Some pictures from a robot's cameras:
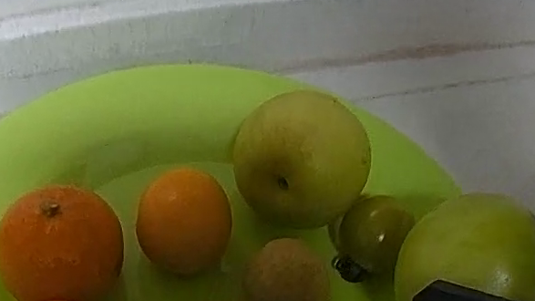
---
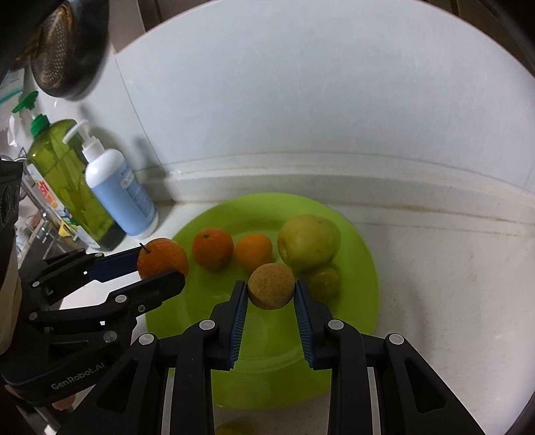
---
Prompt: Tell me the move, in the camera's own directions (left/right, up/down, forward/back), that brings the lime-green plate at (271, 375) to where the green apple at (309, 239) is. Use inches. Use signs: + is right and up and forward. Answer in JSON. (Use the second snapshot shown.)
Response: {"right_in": 1.1, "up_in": 4.0, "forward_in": 1.2}

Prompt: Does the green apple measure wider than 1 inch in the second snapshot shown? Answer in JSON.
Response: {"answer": true}

